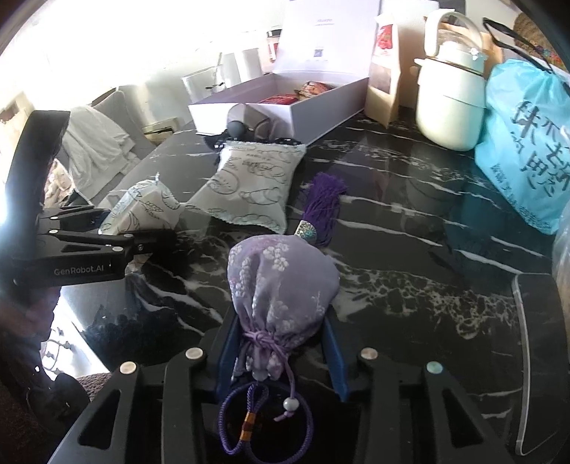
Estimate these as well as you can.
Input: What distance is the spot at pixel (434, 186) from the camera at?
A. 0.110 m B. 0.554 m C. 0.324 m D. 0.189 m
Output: D
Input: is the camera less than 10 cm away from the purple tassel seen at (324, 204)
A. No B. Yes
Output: A
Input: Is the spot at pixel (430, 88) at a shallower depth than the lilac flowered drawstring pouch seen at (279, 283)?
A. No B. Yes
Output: A
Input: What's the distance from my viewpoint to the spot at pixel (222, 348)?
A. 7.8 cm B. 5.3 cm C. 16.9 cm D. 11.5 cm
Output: A
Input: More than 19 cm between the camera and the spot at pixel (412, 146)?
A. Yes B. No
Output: A
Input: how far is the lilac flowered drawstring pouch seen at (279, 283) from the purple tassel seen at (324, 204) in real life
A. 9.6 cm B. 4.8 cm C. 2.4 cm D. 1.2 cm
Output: A
